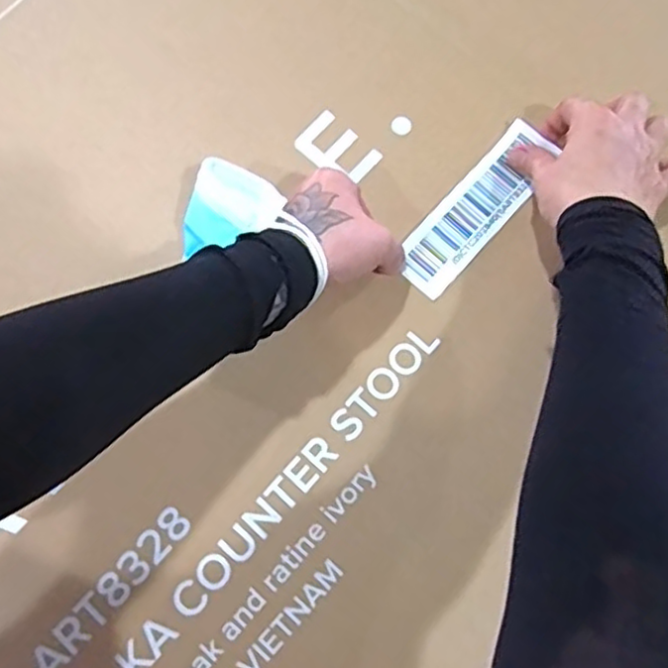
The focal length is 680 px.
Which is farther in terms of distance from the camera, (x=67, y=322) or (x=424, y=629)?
(x=424, y=629)

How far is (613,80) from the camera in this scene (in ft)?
1.756

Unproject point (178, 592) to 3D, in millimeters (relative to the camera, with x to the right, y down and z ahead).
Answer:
(-100, 166, 435)

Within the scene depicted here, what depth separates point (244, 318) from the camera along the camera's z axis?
37.1 centimetres

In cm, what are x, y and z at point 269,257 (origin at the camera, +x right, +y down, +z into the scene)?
(-3.5, -4.1, 36.3)

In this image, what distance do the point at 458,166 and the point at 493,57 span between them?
11.2 centimetres

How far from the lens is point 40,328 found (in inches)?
12.58

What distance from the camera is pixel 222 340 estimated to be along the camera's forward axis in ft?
1.218

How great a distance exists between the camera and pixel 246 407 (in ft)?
1.520

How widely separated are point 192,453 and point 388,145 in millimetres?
268

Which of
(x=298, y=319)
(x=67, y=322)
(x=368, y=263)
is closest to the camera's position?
(x=67, y=322)

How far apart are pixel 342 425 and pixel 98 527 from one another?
6.86 inches

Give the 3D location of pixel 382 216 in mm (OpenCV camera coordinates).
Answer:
(35, -86, 494)

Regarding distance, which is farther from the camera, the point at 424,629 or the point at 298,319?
the point at 298,319

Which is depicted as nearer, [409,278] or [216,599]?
[216,599]

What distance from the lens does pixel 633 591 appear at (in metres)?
0.268

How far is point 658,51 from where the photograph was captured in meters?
0.544

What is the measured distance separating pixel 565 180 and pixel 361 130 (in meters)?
0.164

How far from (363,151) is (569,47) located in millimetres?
200

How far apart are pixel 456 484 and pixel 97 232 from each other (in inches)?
12.29

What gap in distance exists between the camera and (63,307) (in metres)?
0.330

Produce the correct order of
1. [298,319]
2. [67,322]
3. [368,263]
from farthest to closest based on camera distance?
1. [298,319]
2. [368,263]
3. [67,322]

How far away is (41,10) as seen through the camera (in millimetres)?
528
